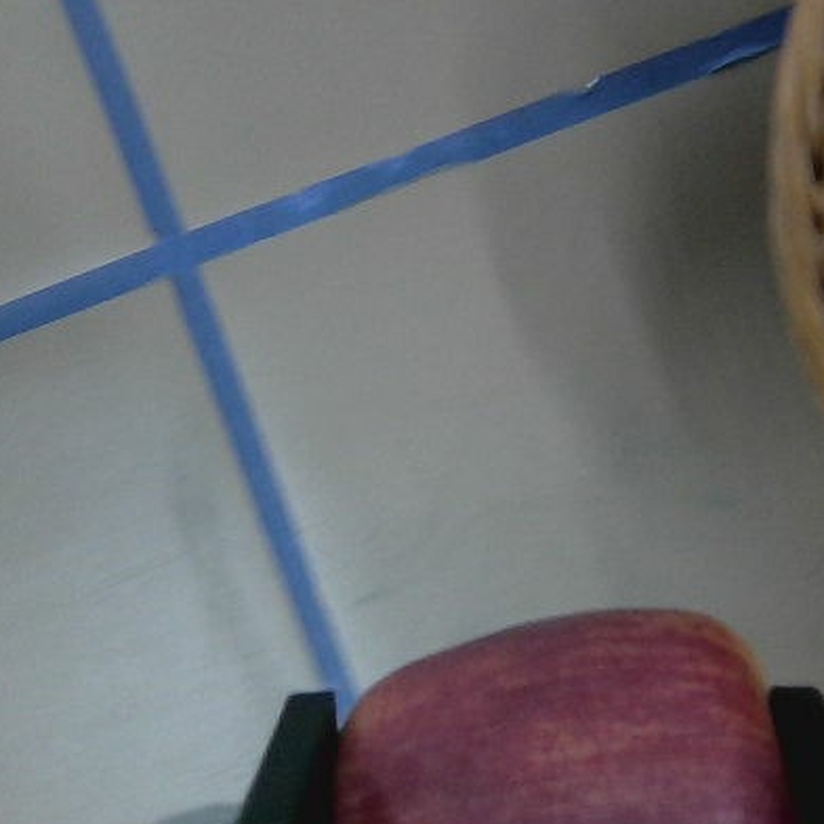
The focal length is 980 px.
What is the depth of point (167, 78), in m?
0.278
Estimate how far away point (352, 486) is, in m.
0.298
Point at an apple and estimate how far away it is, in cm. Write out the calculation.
Position in the image: (583, 749)
Edges: (341, 748), (776, 748)
Span in pixels = 776 - 341 = 435 px
Physical span ~ 5.9 cm
Depth = focal length * physical span / span in pixels = 980 * 5.9 / 435 = 13.3 cm
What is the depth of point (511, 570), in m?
0.301
